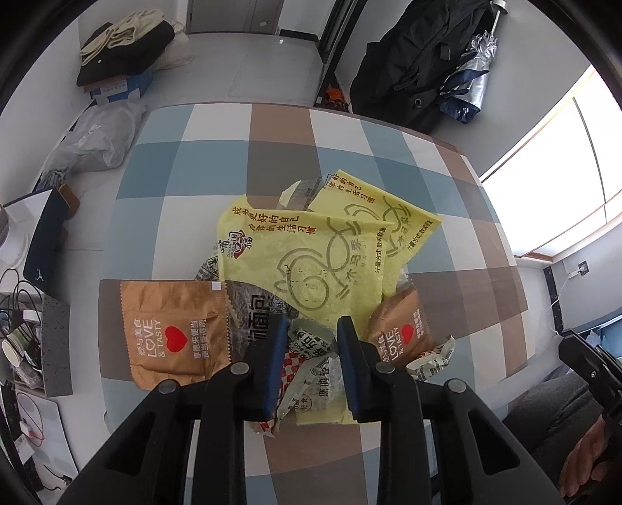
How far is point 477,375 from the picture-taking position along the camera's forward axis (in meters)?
0.168

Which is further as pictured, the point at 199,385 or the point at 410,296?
the point at 410,296

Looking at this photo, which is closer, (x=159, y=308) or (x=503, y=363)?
(x=159, y=308)

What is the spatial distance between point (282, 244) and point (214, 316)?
0.054 m

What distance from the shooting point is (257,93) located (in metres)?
0.898

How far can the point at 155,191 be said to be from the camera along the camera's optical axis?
0.485ft

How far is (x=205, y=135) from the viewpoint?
0.179 metres

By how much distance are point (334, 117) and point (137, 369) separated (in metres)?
0.292

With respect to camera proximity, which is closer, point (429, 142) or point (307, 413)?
point (307, 413)

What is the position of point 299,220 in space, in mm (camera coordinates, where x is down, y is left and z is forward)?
(-25, 6, 131)

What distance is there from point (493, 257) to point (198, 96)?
1.196m

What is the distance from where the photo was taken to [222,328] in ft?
0.383

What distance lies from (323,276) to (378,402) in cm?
8.1

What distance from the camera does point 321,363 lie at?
127 millimetres

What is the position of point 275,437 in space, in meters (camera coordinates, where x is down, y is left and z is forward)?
(0.103, 0.020, 0.115)

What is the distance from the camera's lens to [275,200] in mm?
173

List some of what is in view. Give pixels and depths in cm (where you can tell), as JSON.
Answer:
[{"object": "folded silver umbrella", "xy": [470, 82]}, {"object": "grey plastic bag", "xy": [93, 140]}, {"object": "black bag", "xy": [412, 66]}, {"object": "box", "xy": [134, 84]}, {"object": "crumpled grey-white wrapper", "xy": [313, 346], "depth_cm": 12.6}, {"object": "red-checked wrapper", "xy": [292, 365], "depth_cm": 12.1}]

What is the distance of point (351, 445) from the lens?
0.405 feet
